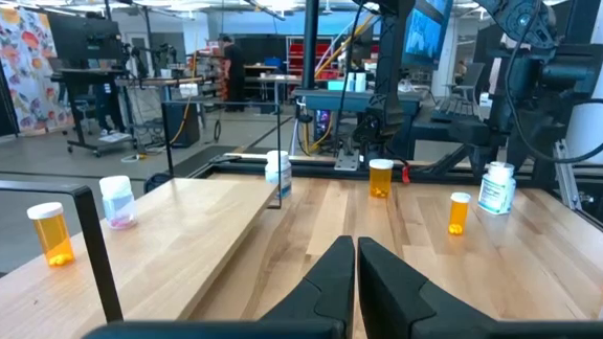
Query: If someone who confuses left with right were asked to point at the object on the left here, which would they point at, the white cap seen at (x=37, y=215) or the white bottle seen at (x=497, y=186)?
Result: the white bottle
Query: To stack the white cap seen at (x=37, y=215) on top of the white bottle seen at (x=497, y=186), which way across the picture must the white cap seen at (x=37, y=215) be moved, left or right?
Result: right
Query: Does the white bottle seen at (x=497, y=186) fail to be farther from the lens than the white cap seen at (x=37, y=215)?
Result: no
